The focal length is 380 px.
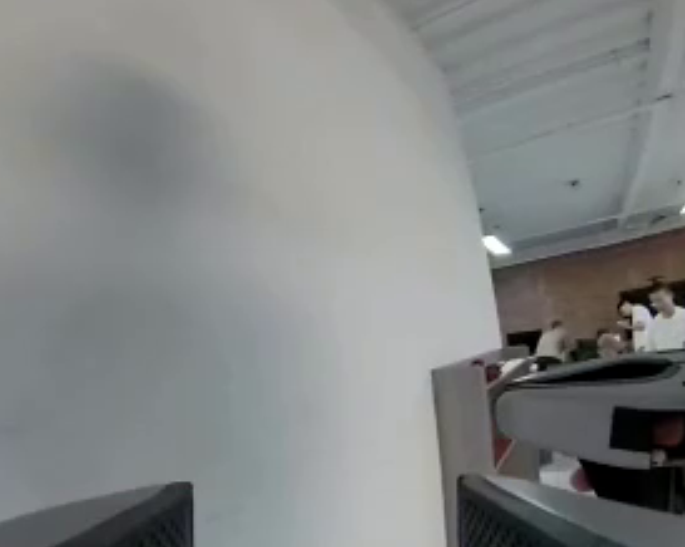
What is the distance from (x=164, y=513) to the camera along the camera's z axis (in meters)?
0.065

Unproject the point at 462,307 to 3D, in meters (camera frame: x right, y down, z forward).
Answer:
(0.416, 0.114, 1.272)

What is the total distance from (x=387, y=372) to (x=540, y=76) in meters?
2.217

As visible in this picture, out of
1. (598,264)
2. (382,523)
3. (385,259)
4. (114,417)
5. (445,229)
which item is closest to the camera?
(114,417)

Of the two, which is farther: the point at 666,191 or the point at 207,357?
the point at 666,191

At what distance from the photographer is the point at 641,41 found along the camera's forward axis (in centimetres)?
167.6

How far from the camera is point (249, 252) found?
1.614 feet

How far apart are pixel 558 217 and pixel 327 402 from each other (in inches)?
196.01

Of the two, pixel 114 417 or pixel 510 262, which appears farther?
pixel 510 262

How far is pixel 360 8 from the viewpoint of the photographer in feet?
3.596

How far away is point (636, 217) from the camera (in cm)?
429.5

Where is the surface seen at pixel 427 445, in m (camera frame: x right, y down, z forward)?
(0.206, 0.407, 0.837)

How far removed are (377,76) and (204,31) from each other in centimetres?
68.2

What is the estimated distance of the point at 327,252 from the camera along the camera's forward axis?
64.8 cm

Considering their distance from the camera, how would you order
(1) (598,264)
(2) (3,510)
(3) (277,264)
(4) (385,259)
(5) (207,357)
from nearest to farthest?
1. (2) (3,510)
2. (5) (207,357)
3. (3) (277,264)
4. (4) (385,259)
5. (1) (598,264)

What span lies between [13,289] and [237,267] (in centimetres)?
25.8

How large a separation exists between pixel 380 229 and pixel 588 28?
189.2cm

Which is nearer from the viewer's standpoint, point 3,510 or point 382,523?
point 3,510

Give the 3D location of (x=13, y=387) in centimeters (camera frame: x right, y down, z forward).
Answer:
(-26.4, 8.8, 23.6)

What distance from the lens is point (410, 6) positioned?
1.542m

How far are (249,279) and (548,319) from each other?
18.389 feet

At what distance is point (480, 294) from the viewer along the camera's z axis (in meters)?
1.524

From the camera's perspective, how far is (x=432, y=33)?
172.1cm
